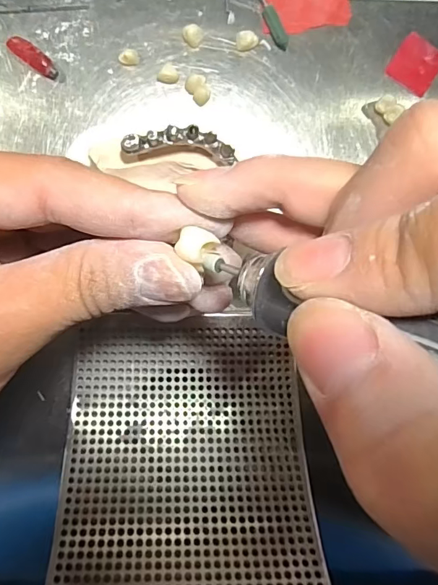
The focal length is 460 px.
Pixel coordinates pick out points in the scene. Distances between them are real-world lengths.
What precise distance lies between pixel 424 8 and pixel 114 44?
5.96 inches

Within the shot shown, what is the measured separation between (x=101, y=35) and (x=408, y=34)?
5.79 inches

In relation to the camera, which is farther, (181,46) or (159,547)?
(181,46)

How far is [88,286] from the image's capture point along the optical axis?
0.121 m

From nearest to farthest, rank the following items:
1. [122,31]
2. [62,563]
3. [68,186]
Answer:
[68,186] < [62,563] < [122,31]

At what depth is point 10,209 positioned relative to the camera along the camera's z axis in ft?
0.360

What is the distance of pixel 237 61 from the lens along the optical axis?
205mm

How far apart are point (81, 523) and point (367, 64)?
23.3 cm

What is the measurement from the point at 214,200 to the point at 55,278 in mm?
47

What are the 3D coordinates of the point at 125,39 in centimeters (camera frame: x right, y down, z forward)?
(-4.4, -12.0, 19.8)

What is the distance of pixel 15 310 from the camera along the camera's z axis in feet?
0.369

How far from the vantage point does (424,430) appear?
0.068 metres

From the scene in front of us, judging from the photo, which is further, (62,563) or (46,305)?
(62,563)

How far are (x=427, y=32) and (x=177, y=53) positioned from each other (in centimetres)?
12.1

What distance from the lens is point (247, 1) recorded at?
7.98 inches

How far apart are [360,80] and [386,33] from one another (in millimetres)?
27

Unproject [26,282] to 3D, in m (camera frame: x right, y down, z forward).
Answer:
(-0.051, -0.003, 0.116)

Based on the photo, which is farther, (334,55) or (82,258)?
(334,55)

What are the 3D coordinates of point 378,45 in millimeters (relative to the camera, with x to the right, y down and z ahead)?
(77, -119, 211)

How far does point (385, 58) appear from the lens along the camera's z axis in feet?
0.695

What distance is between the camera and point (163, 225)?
0.117 m

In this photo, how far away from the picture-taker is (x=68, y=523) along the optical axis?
18.2 cm

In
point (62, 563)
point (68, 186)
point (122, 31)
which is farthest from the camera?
point (122, 31)
